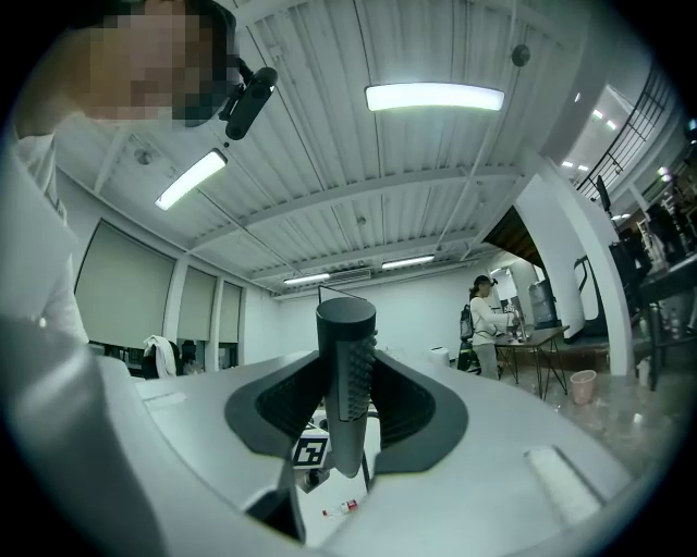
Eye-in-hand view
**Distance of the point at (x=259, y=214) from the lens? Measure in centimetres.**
That's 208 centimetres.

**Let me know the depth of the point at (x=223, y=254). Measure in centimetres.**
Approximately 294 centimetres.

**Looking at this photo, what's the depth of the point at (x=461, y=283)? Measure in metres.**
About 4.21 metres from the camera.

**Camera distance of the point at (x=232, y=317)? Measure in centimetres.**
Maybe 350 centimetres.

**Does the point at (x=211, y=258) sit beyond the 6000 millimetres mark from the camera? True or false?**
False

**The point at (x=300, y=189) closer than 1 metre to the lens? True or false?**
False

